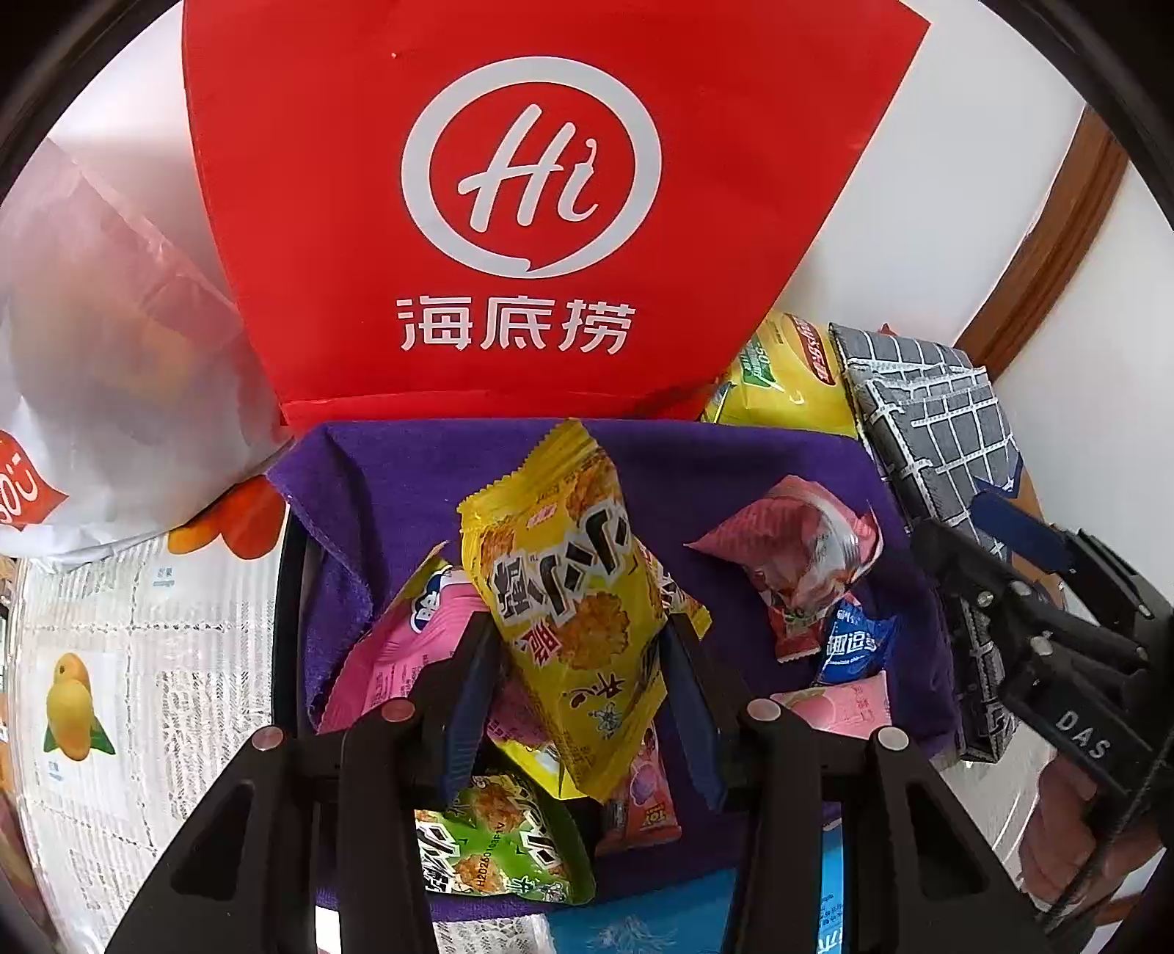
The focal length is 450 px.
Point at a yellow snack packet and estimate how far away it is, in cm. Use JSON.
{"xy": [552, 558], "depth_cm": 10.1}
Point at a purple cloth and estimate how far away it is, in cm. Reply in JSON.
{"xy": [376, 494], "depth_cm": 20.7}
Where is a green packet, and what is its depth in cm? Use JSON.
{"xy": [503, 839], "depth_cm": 11.3}
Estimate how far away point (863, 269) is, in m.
0.302
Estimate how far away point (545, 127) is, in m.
0.099
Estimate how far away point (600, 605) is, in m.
0.103
